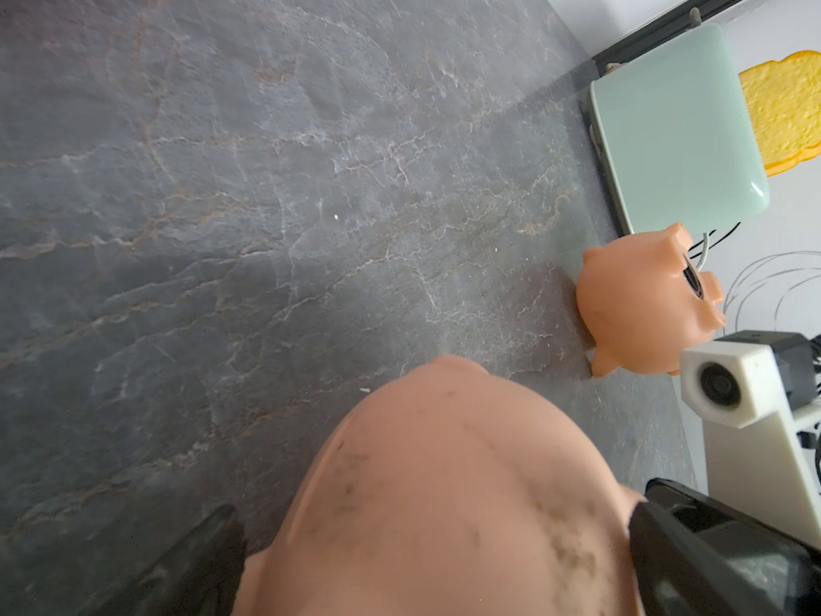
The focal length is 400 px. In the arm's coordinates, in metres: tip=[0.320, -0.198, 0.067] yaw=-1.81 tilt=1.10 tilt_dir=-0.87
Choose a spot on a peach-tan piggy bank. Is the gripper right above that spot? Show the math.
Peach-tan piggy bank: pixel (642, 308)
Spot straight below the gripper: (433, 511)
Offset right in the image ≈ 0.259 m
Offset up in the image ≈ 0.104 m
Image right, in the arm's axes = (cos(yaw), sin(yaw)) = (cos(-1.81), sin(-1.81)) = (-0.237, -0.972)
Image up, in the arm's axes = (-sin(yaw), cos(yaw)) = (0.972, -0.237)
Move = offset right × image right + offset up × image up = 0.259 × (-0.237, -0.972) + 0.104 × (0.972, -0.237) = (0.040, -0.276) m
Goal = tip + move = (0.320, -0.198) + (0.040, -0.276) = (0.360, -0.474) m
Length of the move = √(0.040² + (-0.276)²) = 0.279 m
Lined up (within 0.02 m)? 0.279 ≥ 0.02, so no
